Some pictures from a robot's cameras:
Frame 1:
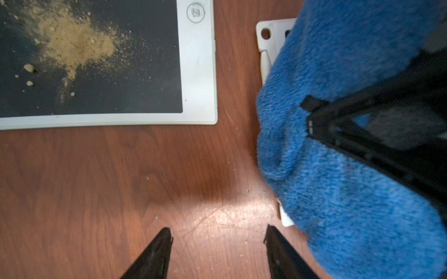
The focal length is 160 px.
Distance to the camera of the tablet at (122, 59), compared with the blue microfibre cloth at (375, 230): farther.
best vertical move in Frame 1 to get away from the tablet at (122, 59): down
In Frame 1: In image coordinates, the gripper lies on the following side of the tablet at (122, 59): right.
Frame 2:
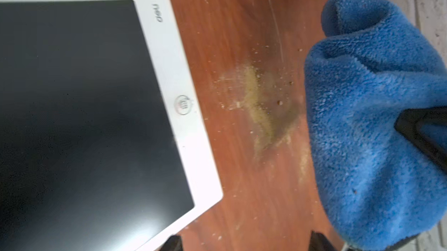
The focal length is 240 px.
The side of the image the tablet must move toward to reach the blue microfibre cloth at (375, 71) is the right.
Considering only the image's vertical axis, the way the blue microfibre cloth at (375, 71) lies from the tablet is up.
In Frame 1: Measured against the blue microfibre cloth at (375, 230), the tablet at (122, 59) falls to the left in the image.
